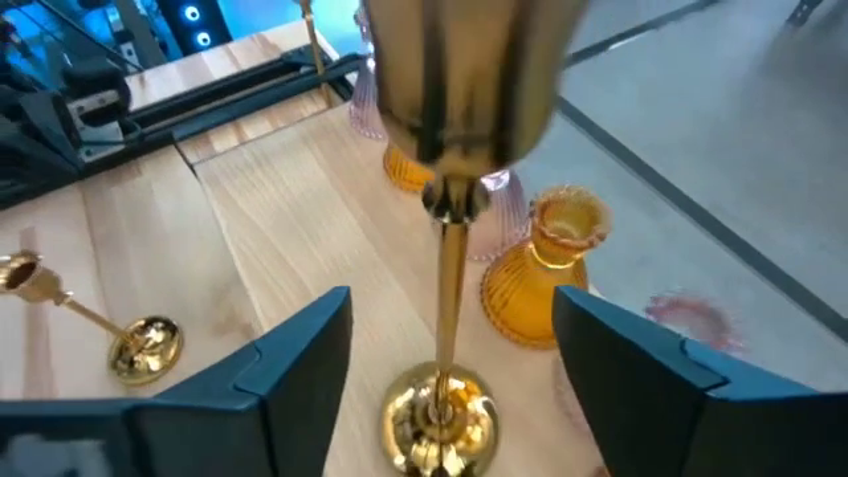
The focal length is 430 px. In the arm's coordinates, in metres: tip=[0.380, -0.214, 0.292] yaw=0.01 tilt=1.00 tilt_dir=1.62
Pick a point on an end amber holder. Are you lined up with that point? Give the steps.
End amber holder: at (539, 265)
Going straight down, the gripper lands at: (459, 433)
Gap right in the image ≈ 0.047 m
Gap up in the image ≈ 0.077 m
Image right, in the arm's axes = (cos(yaw), sin(yaw)) = (cos(0.01), sin(0.01)) = (1.000, 0.010)
Image up, in the arm's axes = (-sin(yaw), cos(yaw)) = (-0.010, 1.000)
Move = gap right * image right + gap up * image up = 0.047 * (1.000, 0.010) + 0.077 * (-0.010, 1.000) = (0.046, 0.077) m
Goal = tip + move = (0.380, -0.214) + (0.046, 0.077) = (0.426, -0.137) m
Length of the move = sqrt(0.046^2 + 0.077^2) = 0.090 m
Lined up (within 0.02 m)? 0.090 >= 0.02, so no
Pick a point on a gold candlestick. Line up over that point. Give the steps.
Gold candlestick: at (146, 349)
Going straight down, the gripper lands at: (459, 433)
Gap right in the image ≈ -0.287 m
Gap up in the image ≈ 0.104 m
Image right, in the arm's axes = (cos(yaw), sin(yaw)) = (cos(0.01), sin(0.01)) = (1.000, 0.010)
Image up, in the arm's axes = (-sin(yaw), cos(yaw)) = (-0.010, 1.000)
Move = gap right * image right + gap up * image up = -0.287 * (1.000, 0.010) + 0.104 * (-0.010, 1.000) = (-0.288, 0.101) m
Goal = tip + move = (0.380, -0.214) + (-0.288, 0.101) = (0.092, -0.113) m
Length of the move = sqrt((-0.288)^2 + 0.101^2) = 0.305 m
Lined up before moving (within 0.02 m)? 0.305 >= 0.02, so no
